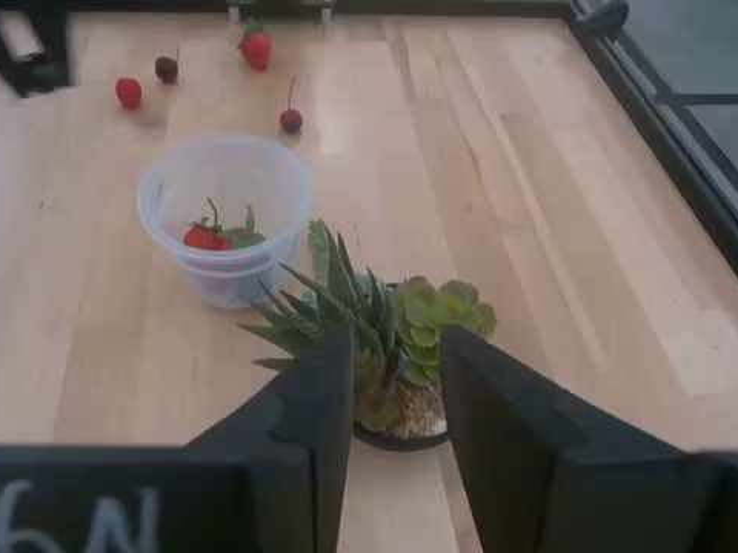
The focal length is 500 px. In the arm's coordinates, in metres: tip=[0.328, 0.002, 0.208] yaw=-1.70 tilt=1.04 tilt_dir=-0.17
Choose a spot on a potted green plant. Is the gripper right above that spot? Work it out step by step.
Potted green plant: at (372, 338)
Where the gripper would land: (341, 548)
Gap right in the picture ≈ 0.009 m
Gap up in the picture ≈ 0.074 m
Picture right, in the arm's axes = (cos(yaw), sin(yaw)) = (cos(-1.70), sin(-1.70)) = (-0.129, -0.992)
Picture up, in the arm's axes = (-sin(yaw), cos(yaw)) = (0.992, -0.129)
Move = gap right * picture right + gap up * picture up = 0.009 * (-0.129, -0.992) + 0.074 * (0.992, -0.129) = (0.072, -0.018) m
Target = tip + move = (0.328, 0.002) + (0.072, -0.018) = (0.400, -0.016) m
Length of the move = sqrt(0.072^2 + (-0.018)^2) = 0.074 m
Lined up (within 0.02 m)? 0.074 >= 0.02, so no
